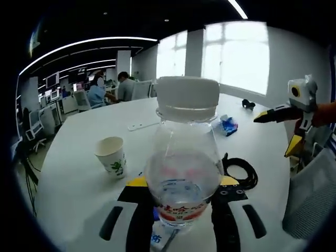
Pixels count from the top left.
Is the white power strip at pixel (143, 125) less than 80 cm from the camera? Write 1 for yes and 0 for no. 1
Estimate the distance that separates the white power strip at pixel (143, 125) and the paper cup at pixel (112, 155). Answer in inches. 12.3 in.
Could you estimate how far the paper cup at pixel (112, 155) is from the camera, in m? 0.179 m.
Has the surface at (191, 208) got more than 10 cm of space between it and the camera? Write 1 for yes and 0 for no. 0
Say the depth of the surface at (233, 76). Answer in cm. 210.8 cm.
